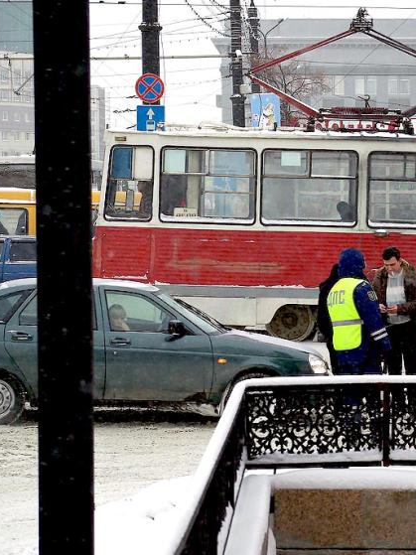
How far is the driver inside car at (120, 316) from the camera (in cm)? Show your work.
Endpoints: (114, 303), (121, 331)
Physical span: about 26.0 cm
Span in the image = sqrt((121 - 114)^2 + (331 - 303)^2) = 29 px
Focal length: about 1220 px
Depth = focal length * physical span / span in the image = 1220 * 26.0 / 29 = 1093.8 cm
